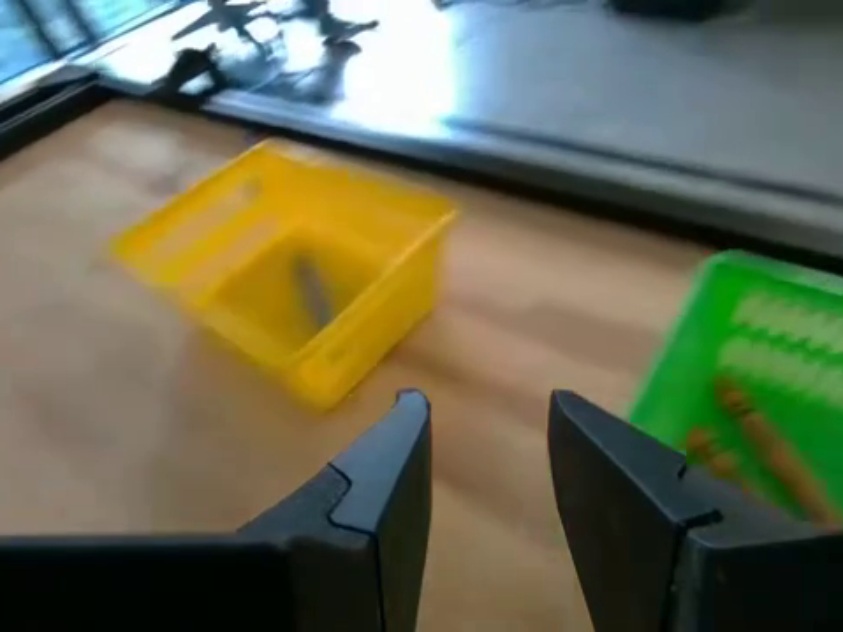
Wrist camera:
Prompt: fingers to the yellow bin @ (x=289, y=249) how far
[inches] Leave out the unit.
Response: 10.8

